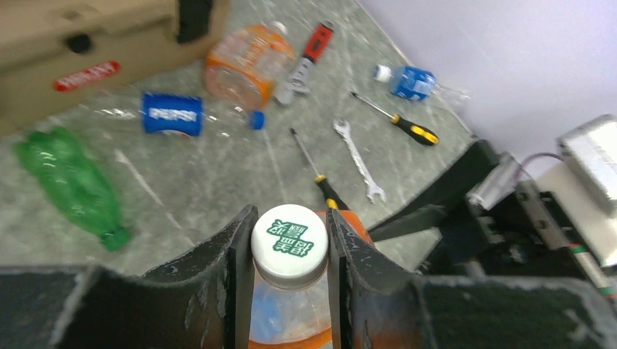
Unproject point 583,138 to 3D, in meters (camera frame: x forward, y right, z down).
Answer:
(0.158, 0.140, -0.019)

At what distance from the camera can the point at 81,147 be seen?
14.87 inches

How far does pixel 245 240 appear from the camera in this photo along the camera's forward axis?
0.108 meters

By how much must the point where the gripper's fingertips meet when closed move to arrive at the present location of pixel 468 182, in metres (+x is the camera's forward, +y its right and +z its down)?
(0.068, 0.118, -0.014)

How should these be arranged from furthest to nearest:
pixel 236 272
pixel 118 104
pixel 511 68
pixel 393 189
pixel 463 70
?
pixel 463 70 → pixel 511 68 → pixel 393 189 → pixel 118 104 → pixel 236 272

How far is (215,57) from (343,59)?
283 mm

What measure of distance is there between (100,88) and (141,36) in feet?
0.320

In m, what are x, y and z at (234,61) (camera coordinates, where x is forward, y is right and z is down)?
(0.488, -0.114, -0.180)

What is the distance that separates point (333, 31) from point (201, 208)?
0.462 m

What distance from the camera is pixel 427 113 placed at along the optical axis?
2.230 feet

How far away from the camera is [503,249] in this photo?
0.741 ft

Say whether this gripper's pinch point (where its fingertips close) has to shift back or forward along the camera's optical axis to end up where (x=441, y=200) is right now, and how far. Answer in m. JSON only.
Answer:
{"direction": "forward", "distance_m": 0.080}

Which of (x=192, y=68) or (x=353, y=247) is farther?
(x=192, y=68)

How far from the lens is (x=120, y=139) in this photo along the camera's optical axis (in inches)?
17.16

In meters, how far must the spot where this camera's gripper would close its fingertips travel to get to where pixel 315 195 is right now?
0.367

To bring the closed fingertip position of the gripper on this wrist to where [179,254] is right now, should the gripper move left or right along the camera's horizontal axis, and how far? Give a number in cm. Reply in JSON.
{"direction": "left", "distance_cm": 16.4}

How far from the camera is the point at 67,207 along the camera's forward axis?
34.6 cm

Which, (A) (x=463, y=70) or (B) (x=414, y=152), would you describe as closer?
(B) (x=414, y=152)

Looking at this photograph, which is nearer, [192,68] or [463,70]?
[192,68]

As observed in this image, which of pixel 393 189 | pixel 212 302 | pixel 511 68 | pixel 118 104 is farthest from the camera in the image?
pixel 511 68

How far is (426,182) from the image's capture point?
611 millimetres

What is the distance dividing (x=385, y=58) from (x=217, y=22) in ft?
1.275

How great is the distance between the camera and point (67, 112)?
419 millimetres

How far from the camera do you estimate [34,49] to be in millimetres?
283

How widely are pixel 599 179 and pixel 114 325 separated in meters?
0.204

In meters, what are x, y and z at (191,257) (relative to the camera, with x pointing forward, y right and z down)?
(0.085, -0.032, 0.022)

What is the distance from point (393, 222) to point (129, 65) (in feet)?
1.312
